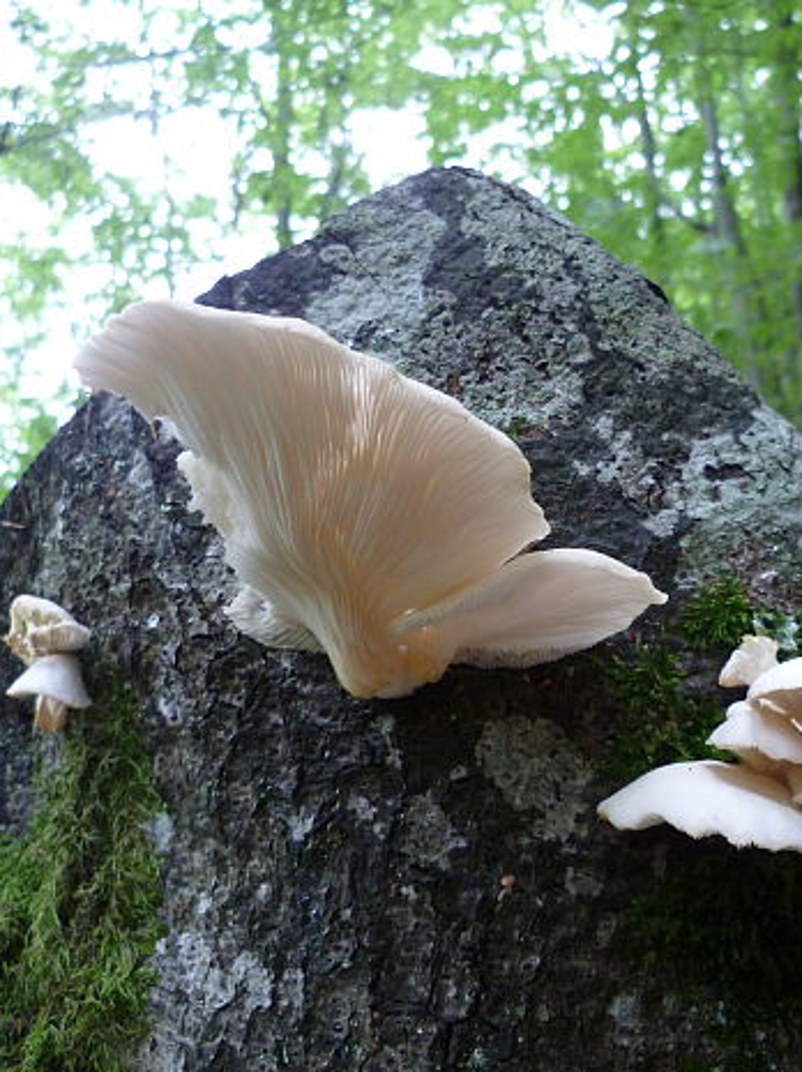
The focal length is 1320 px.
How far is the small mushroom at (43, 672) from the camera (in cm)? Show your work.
Opposite edges: (46, 598), (46, 733)
True span ≈ 3.9 cm
Apparent span = 733 - 598 = 135 px
Distance = focal length * true span / apparent span = 1320 * 3.9 / 135 = 38.1 cm
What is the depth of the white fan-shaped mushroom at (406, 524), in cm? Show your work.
Opposite edges: (139, 301), (507, 665)
True span ≈ 11.6 cm
Apparent span = sqrt((507 - 139)^2 + (665 - 301)^2) = 518 px
Distance = focal length * true span / apparent span = 1320 * 11.6 / 518 = 29.6 cm
